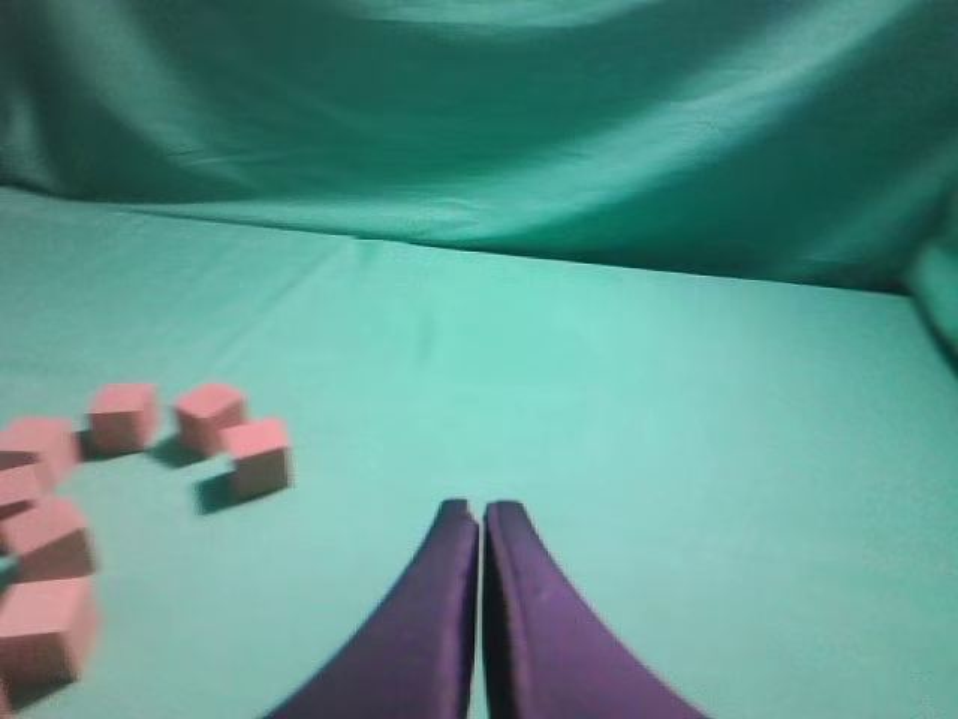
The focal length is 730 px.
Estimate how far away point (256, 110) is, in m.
0.73
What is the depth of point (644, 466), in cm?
42.4
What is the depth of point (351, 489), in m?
0.41
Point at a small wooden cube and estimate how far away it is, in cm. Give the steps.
Pixel: (124, 415)
Opposite edges: (123, 384), (123, 453)
Size in the image = 453 - 384 = 69 px
Actual size ≈ 4.1 cm
Depth = focal length * actual size / size in the image = 730 * 4.1 / 69 = 43.4 cm
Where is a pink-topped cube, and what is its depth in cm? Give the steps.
Pixel: (214, 408)
Opposite edges: (183, 444), (231, 386)
Size in the image = sqrt((231 - 183)^2 + (444 - 386)^2) = 75 px
Actual size ≈ 4.3 cm
Depth = focal length * actual size / size in the image = 730 * 4.3 / 75 = 41.9 cm
